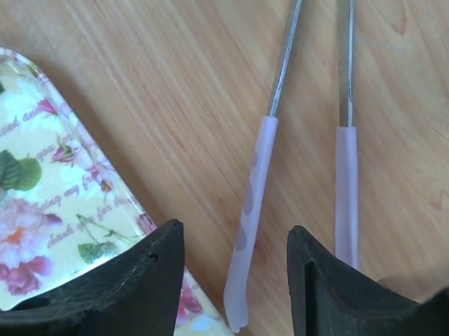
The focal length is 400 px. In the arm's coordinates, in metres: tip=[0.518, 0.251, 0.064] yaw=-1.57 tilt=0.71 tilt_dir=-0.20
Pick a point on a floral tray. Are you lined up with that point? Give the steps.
Floral tray: at (46, 231)
Spot straight below the gripper: (223, 203)
Error right in the picture ≈ -0.081 m
Error up in the picture ≈ -0.008 m
Picture right, in the arm's axes = (cos(yaw), sin(yaw)) = (cos(-1.57), sin(-1.57)) = (0.001, -1.000)
Picture up, in the arm's axes = (-sin(yaw), cos(yaw)) = (1.000, 0.001)
Move = error right × picture right + error up × picture up = -0.081 × (0.001, -1.000) + (-0.008) × (1.000, 0.001) = (-0.008, 0.081) m
Goal = tip + move = (0.518, 0.251) + (-0.008, 0.081) = (0.510, 0.332) m
Distance to move = √((-0.008)² + 0.081²) = 0.081 m
Lined up (within 0.02 m)? 0.081 ≥ 0.02, so no
